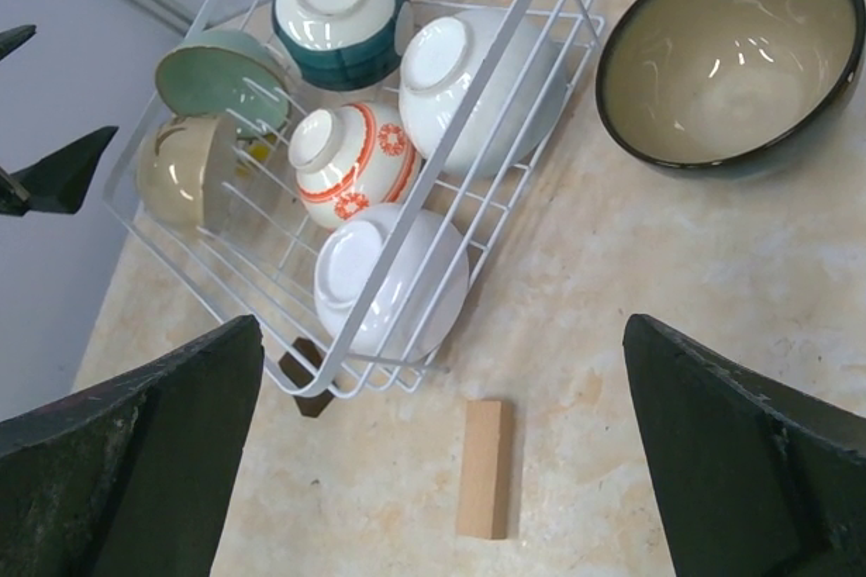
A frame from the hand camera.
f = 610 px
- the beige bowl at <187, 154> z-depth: 49.0 centimeters.
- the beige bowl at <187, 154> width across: 7.6 centimeters.
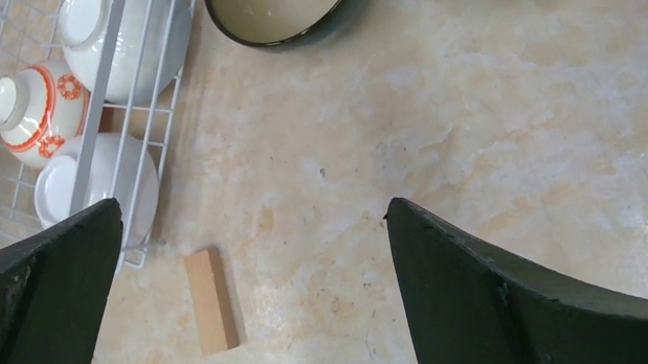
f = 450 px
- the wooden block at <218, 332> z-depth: 33.5 centimeters.
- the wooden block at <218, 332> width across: 2.9 centimeters.
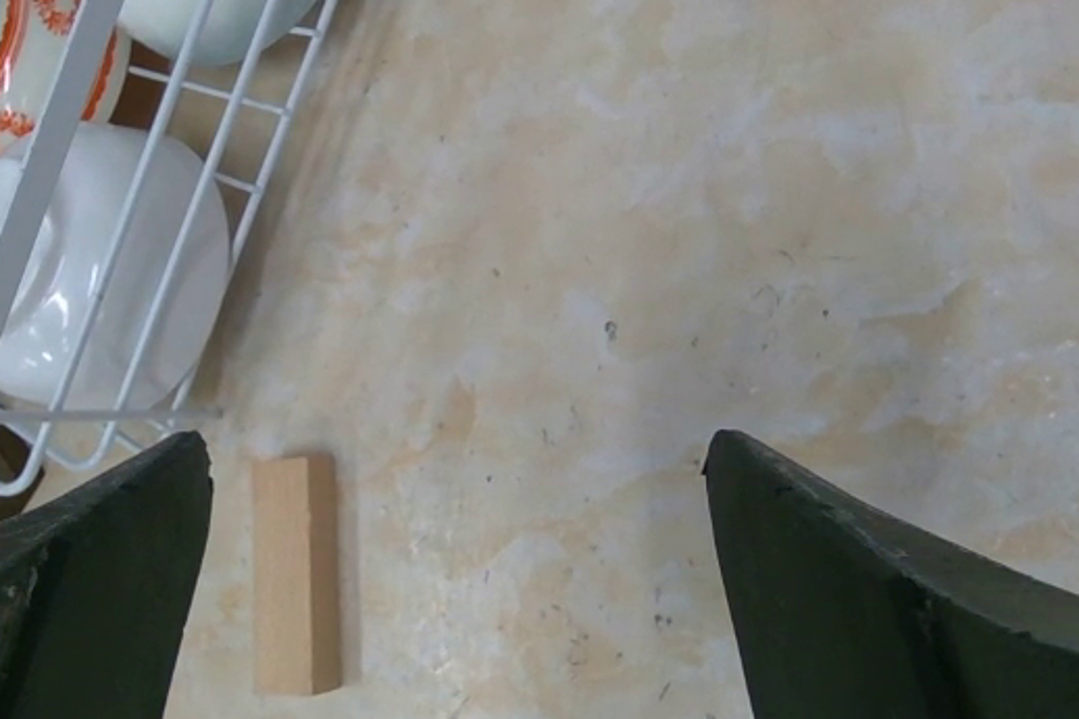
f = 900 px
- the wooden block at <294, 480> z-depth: 29.8 centimeters.
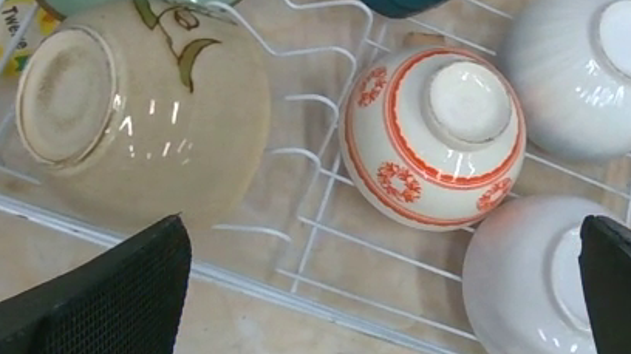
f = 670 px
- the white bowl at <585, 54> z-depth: 38.5 centimeters.
